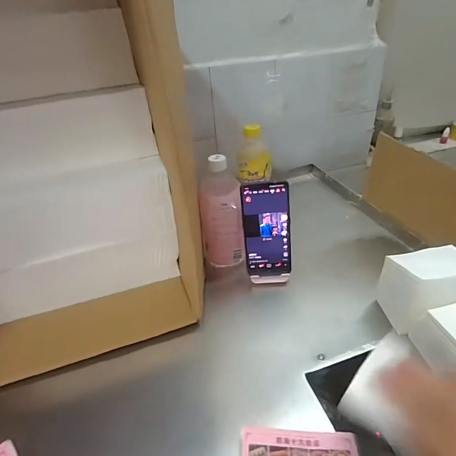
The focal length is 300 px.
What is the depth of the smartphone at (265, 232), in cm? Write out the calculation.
Opposite edges: (264, 181), (268, 283)
Actual span across the line of sight ≈ 16.8 cm
Span in the image = √((268 - 264)² + (283 - 181)²) = 102 px
Depth = focal length · actual span / span in the image = 300 · 16.8 / 102 = 49.4 cm
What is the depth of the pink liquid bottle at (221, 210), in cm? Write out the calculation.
Opposite edges: (216, 154), (224, 267)
Actual span across the line of sight ≈ 20.0 cm
Span in the image = √((224 - 216)² + (267 - 154)²) = 113 px
Depth = focal length · actual span / span in the image = 300 · 20.0 / 113 = 53.1 cm
